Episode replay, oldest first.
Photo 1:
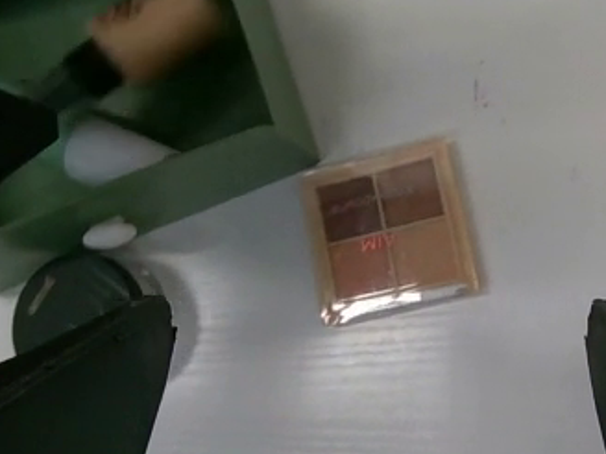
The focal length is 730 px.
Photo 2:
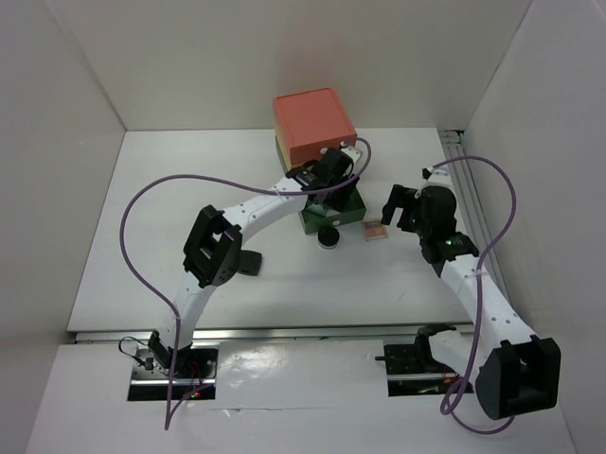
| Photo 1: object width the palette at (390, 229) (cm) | 7 |
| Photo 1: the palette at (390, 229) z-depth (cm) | 31 |
